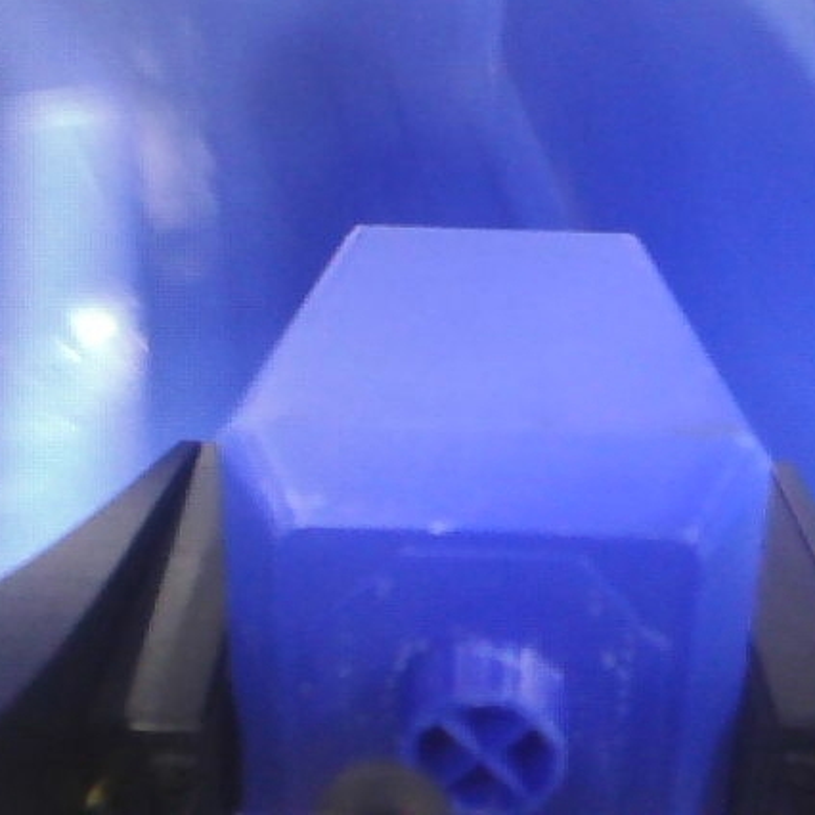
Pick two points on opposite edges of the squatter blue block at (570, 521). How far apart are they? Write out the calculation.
True size ≈ 4.3 cm
Endpoints: (228, 521), (760, 521)
Apparent size = 760 - 228 = 532 px
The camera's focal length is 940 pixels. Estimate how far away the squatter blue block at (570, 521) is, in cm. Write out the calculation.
Depth = focal length × true size / apparent size = 940 × 4.3 / 532 = 7.6 cm
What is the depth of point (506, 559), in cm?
7.4
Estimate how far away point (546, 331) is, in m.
0.10
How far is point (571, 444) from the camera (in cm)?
7.9
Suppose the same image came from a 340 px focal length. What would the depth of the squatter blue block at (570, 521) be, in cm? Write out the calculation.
Depth = focal length × true size / apparent size = 340 × 4.3 / 532 = 2.7 cm
